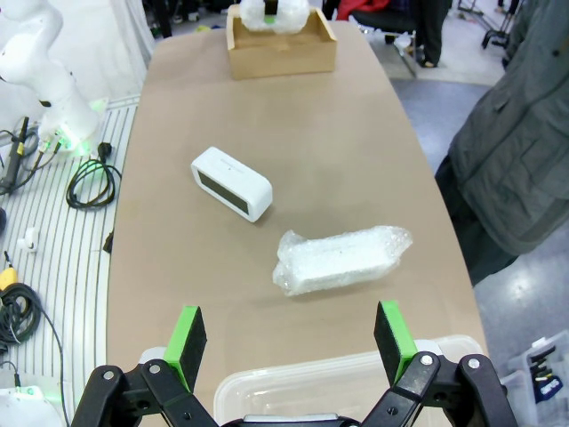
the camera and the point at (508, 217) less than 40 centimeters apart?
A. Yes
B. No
B
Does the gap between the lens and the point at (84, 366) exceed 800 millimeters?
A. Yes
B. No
B
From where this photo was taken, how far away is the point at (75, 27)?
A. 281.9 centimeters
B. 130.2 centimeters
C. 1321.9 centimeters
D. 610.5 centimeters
B
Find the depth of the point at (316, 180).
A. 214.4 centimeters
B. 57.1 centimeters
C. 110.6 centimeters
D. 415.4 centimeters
B
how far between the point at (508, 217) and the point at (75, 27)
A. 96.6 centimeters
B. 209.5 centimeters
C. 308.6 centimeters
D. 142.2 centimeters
B
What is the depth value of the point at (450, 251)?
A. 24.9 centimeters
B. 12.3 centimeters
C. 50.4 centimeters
C
